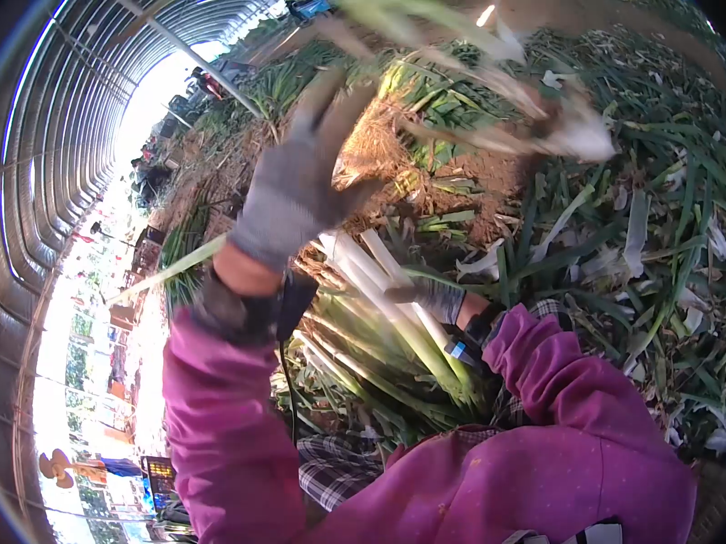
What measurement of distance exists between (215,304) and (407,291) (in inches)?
11.03

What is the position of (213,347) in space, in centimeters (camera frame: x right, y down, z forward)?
(-11.2, 5.6, 18.2)

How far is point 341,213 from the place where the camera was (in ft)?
0.720

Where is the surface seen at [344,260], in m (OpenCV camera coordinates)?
(-0.026, -0.016, 0.394)

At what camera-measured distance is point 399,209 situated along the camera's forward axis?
1159mm

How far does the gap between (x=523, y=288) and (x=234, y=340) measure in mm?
825

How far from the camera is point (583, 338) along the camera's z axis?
0.642m

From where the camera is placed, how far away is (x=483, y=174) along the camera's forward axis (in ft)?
3.396

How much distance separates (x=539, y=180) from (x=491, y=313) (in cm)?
76.5

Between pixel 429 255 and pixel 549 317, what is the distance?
2.275 ft

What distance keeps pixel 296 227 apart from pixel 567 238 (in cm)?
87.2

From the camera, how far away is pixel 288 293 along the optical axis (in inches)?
9.56

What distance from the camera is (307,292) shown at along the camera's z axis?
0.257 m

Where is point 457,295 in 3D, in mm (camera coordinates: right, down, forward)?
(141, 34, 400)

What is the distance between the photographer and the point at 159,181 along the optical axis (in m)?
3.763

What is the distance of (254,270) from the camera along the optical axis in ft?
0.646

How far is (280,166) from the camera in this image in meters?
0.180
